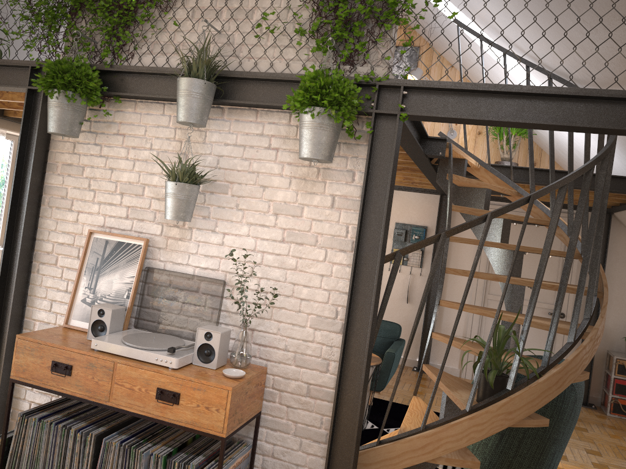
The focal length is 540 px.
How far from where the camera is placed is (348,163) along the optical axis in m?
2.85

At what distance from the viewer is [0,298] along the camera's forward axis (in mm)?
3392

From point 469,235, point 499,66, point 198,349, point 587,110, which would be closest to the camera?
point 587,110

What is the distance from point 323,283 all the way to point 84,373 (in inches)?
50.5

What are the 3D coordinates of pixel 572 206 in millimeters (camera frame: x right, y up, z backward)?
(1951, 41, -4073)

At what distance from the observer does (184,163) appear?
298 cm

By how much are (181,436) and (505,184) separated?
11.0 feet

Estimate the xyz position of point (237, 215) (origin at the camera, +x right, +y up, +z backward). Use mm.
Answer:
(-420, -24, -3016)

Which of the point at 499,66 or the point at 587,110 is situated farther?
the point at 499,66

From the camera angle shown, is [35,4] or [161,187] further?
[35,4]

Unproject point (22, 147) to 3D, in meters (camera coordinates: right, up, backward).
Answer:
(-1.83, 0.40, -3.40)

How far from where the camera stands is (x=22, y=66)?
11.3 ft

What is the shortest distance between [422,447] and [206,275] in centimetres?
146

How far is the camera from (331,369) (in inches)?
111

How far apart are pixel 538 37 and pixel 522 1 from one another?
40 centimetres

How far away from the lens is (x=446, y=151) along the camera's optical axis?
4155 millimetres

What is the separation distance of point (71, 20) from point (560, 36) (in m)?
3.29

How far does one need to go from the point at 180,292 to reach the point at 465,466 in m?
1.78

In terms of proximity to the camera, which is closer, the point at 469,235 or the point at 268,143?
the point at 268,143

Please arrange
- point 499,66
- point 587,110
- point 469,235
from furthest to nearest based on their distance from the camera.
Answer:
point 469,235 > point 499,66 > point 587,110

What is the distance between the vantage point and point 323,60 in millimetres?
2920

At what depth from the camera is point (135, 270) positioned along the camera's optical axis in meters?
3.11

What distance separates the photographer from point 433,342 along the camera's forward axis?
725cm
